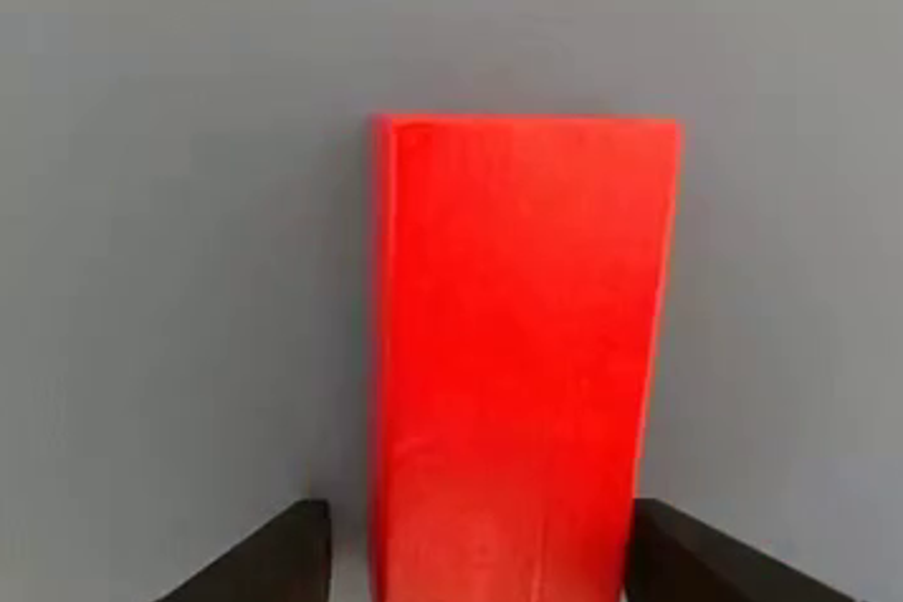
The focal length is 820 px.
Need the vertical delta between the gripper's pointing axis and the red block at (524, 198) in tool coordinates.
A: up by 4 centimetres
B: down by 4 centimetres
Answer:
A
